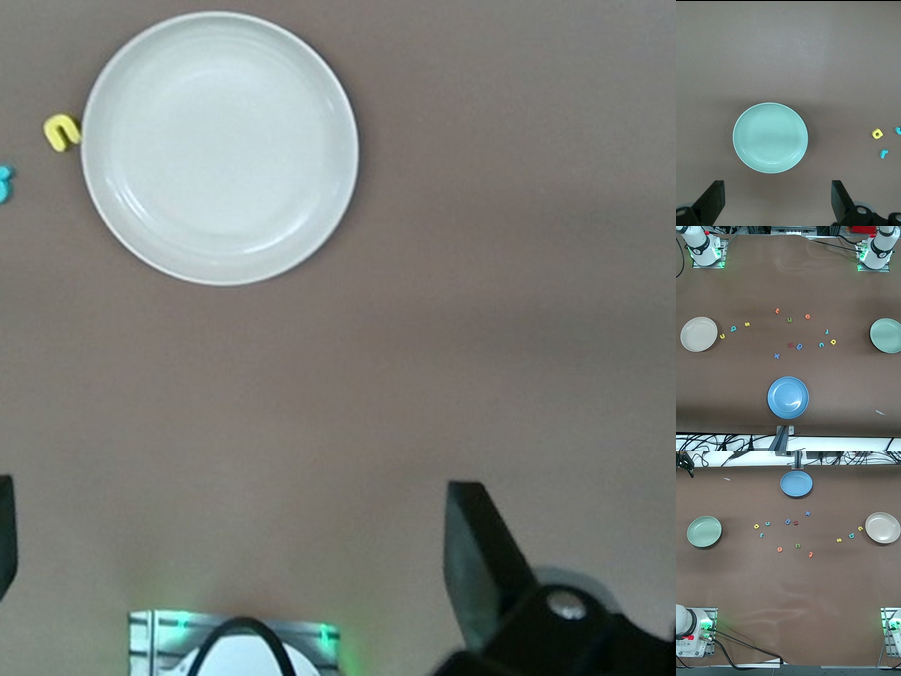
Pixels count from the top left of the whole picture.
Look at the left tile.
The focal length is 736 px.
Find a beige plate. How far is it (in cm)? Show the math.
Position in the image: (220, 146)
Endpoints: (82, 148), (358, 148)
Size in pixels = 358 − 82 = 276 px
Physical size ≈ 20.1 cm
Depth = focal length × physical size / size in pixels = 736 × 20.1 / 276 = 53.6 cm
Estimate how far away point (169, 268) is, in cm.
56.2
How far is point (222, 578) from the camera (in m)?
0.67
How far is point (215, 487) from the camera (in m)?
0.64
